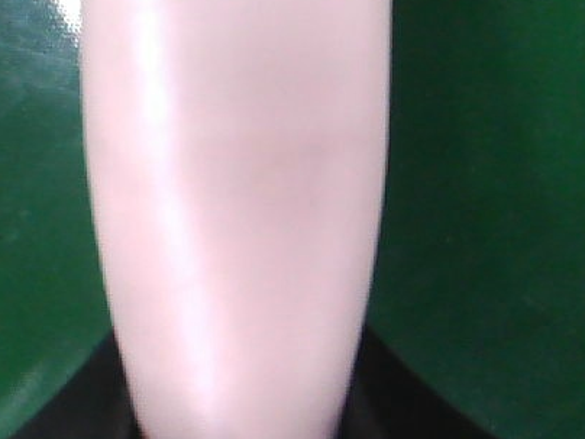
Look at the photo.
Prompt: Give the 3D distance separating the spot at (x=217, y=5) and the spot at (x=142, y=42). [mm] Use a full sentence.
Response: A string stretched from the spot at (x=217, y=5) to the spot at (x=142, y=42) would measure 10 mm.

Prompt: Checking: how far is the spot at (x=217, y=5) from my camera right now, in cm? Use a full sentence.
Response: The spot at (x=217, y=5) has a depth from the camera of 8.1 cm.

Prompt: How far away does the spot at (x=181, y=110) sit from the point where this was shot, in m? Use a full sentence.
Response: The distance between the lens and the spot at (x=181, y=110) is 0.083 m.

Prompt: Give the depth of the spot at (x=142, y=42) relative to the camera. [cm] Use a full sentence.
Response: The spot at (x=142, y=42) lies at roughly 8.2 cm from the camera.

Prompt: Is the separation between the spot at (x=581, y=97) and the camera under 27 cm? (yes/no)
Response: Yes

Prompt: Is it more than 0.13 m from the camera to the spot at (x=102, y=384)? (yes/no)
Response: No

